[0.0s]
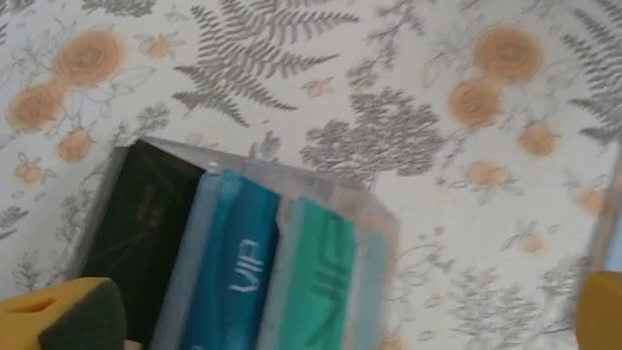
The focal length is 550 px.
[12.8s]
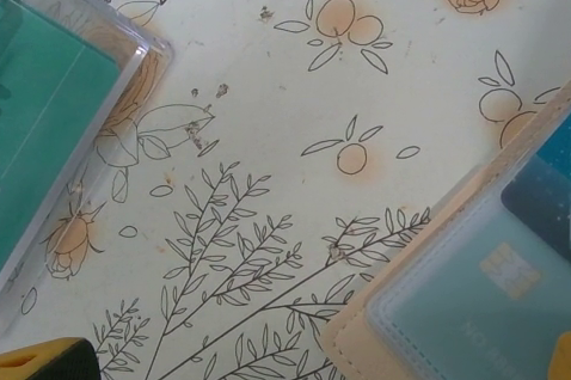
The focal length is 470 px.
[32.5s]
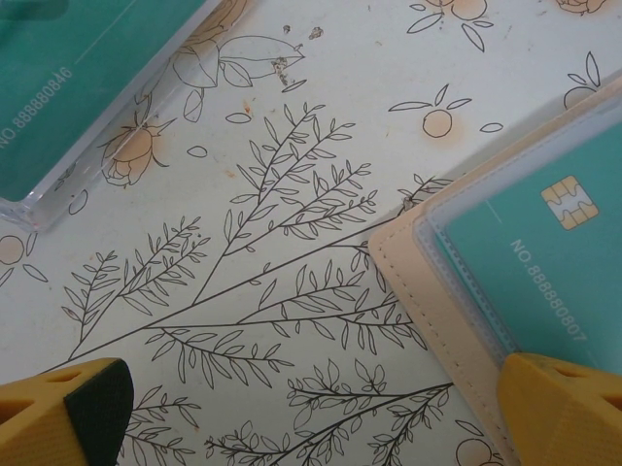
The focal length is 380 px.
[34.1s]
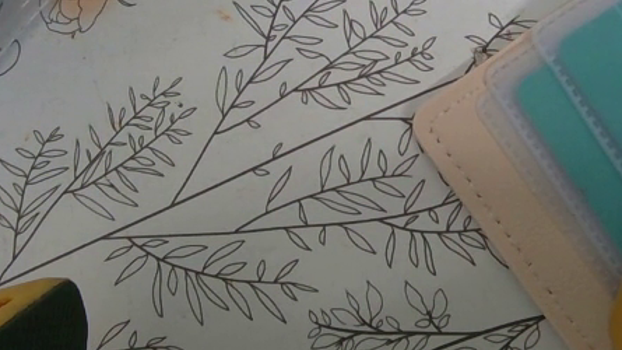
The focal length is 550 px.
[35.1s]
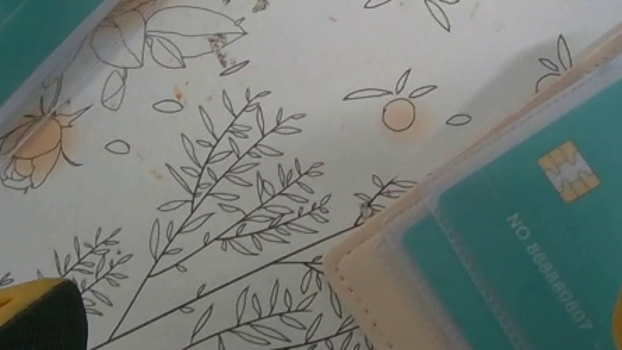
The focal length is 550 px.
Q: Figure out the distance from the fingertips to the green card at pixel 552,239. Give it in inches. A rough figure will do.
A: About 2 inches from the green card at pixel 552,239.
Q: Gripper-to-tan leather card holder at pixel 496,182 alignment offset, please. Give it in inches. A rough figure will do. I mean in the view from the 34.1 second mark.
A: 1 inch to the right and 1 inch up.
